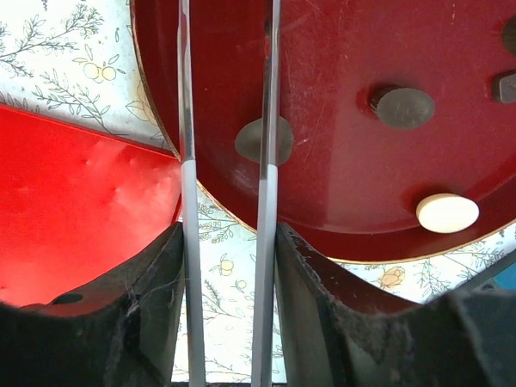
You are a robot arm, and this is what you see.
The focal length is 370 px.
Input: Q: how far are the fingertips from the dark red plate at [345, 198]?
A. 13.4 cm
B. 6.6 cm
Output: A. 13.4 cm
